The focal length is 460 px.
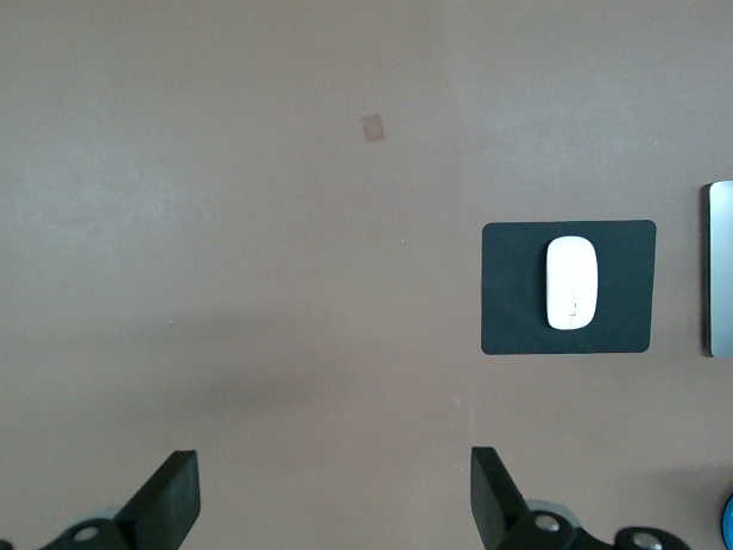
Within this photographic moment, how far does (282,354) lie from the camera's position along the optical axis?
578mm

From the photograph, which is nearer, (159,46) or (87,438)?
(159,46)

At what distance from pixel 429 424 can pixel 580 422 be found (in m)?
0.191

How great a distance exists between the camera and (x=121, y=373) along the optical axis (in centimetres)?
58.8

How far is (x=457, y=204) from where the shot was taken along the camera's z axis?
55.0cm

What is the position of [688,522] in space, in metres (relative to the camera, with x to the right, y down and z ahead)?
(0.417, 0.320, 0.586)

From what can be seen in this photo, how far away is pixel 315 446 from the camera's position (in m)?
0.591

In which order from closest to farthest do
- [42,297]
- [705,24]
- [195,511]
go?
[195,511] → [705,24] → [42,297]

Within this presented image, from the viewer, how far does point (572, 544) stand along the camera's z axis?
0.096 m

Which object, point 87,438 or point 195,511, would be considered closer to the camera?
point 195,511

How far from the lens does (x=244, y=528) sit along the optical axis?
1.995 ft

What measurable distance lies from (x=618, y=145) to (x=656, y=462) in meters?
0.401

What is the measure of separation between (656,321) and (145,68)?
683mm

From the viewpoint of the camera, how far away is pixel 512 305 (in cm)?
56.2

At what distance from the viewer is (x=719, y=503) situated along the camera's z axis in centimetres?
58.2

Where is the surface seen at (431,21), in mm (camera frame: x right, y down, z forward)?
(74, -287, 524)

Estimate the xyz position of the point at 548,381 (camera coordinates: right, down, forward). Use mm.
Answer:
(227, 134, 572)

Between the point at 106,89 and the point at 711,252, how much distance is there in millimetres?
741

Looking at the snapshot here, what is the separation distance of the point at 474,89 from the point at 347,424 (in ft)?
1.428

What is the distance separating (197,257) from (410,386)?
1.015 ft

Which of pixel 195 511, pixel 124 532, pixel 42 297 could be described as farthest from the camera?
pixel 42 297

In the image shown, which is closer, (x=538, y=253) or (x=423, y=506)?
(x=538, y=253)

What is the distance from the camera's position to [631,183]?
1.771 ft
